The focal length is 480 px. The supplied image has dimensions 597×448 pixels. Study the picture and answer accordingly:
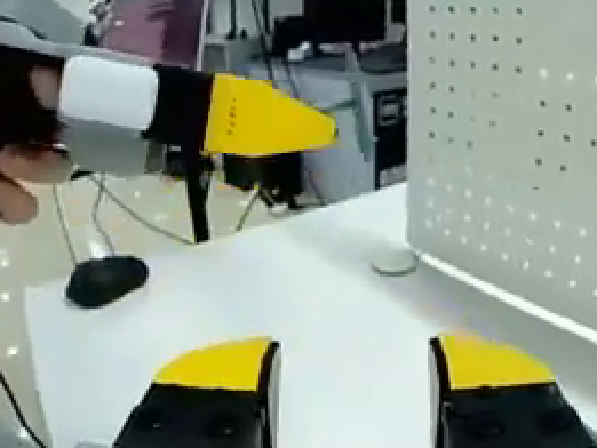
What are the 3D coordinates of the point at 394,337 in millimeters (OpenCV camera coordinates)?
(84, 106, 430)

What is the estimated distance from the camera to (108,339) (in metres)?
0.439

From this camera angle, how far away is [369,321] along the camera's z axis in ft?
1.500

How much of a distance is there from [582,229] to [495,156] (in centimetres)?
10.9

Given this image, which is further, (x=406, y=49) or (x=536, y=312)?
(x=406, y=49)

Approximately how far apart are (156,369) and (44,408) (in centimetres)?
10.8

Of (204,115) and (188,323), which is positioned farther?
(188,323)

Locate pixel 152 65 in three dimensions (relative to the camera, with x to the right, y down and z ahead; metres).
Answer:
(-0.049, -0.050, 0.148)

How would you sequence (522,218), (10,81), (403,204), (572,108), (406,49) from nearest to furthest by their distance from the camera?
1. (10,81)
2. (572,108)
3. (522,218)
4. (403,204)
5. (406,49)

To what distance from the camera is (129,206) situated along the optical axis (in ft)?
9.002

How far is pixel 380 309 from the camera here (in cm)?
47.4

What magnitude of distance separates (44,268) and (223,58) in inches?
134.60

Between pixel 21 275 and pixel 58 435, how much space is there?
2040mm

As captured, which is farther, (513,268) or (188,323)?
(188,323)

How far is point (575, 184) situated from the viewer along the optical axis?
353 millimetres

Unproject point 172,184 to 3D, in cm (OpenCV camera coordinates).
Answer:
(-82.6, -23.9, 310.4)

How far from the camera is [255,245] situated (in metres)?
0.617

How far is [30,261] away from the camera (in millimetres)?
2153

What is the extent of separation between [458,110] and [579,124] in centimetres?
13.2

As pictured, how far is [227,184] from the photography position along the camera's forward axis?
3073mm

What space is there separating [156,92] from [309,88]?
8.273ft

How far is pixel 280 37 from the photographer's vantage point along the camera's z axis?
2.880 meters

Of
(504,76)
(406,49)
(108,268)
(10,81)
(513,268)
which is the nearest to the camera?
(10,81)
